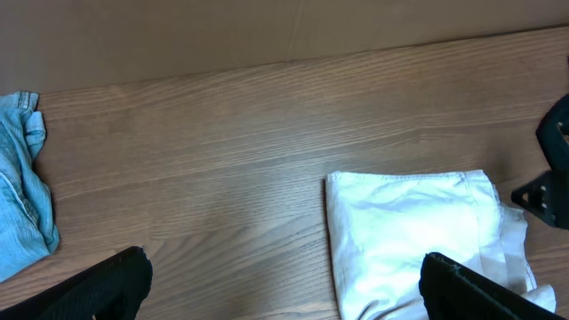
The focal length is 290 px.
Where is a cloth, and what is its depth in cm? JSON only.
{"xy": [402, 217], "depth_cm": 43.4}
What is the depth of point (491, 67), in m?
0.52
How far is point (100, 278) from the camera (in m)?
0.07
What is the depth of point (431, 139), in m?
0.48
